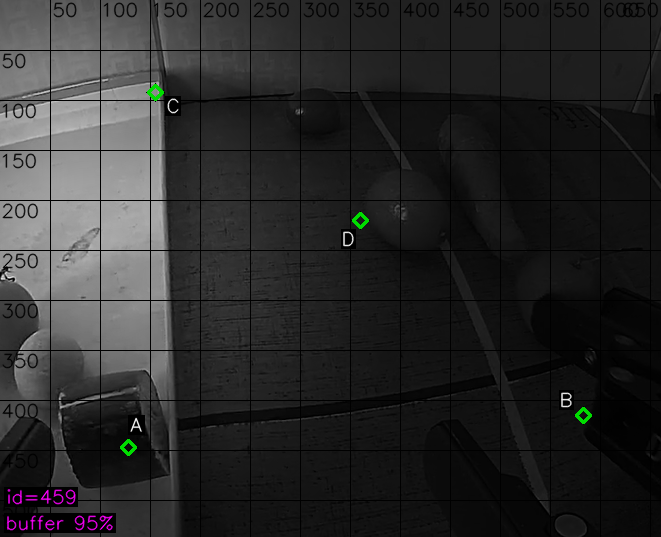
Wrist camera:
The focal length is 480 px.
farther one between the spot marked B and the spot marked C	The spot marked C
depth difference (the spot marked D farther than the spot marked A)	0.110m
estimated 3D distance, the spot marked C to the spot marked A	0.214m
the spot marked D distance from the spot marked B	0.132m
